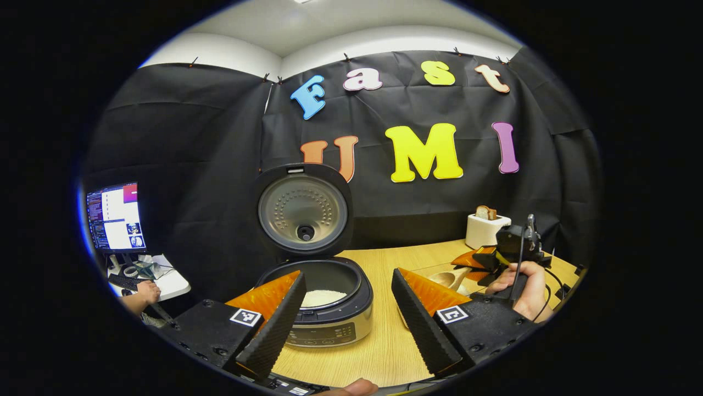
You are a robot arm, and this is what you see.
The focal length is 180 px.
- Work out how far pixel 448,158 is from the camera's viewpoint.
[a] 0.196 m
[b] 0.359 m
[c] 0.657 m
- [c]
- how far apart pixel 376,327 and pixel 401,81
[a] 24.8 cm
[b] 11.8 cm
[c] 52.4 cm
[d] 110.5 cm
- [d]
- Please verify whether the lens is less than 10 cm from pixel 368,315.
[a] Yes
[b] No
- [b]
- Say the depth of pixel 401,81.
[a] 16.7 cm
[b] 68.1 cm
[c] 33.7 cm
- [b]
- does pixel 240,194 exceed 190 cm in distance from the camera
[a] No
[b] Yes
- [a]
